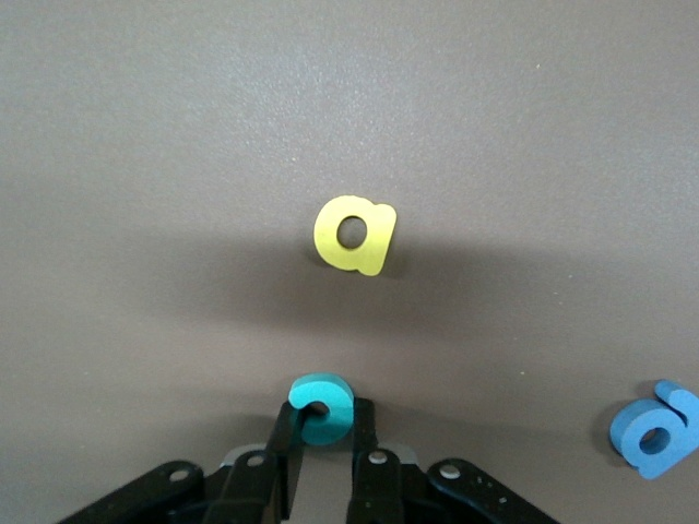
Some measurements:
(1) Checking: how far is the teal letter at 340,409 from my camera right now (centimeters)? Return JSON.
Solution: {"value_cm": 14.9}
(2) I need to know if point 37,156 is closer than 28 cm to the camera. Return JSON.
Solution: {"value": true}
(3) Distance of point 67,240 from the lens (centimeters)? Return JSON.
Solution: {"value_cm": 14.7}
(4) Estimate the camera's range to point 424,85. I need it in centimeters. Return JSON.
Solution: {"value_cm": 13.7}
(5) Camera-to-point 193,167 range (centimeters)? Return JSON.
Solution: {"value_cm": 14.2}
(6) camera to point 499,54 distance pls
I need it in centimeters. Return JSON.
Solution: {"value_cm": 13.6}
